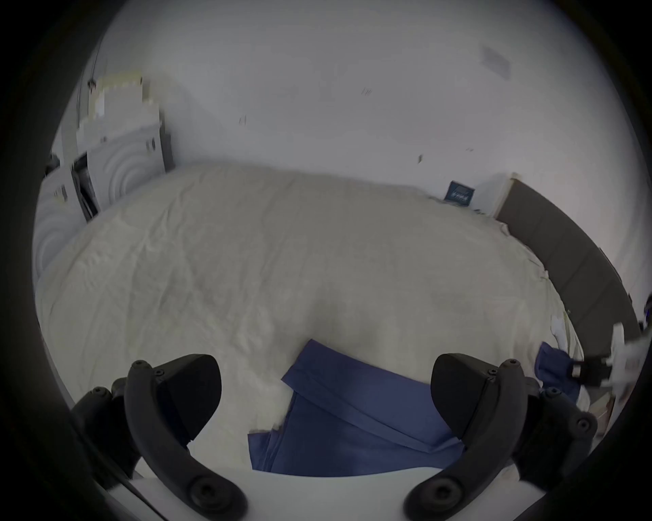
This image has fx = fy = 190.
If you measured from the camera, would the surface at <286, 290> or the surface at <198, 153> be closer? The surface at <286, 290>.
Guess how far the surface at <319, 334> is from the lens. Report lengths in metres. Roughly 0.278 m.
Find the depth of the surface at <390, 349>. Report lengths in metres. Roughly 0.271 m.
What's the distance between the surface at <465, 281> and the surface at <198, 153>? Report lengths in metres. Roughly 1.496 m.
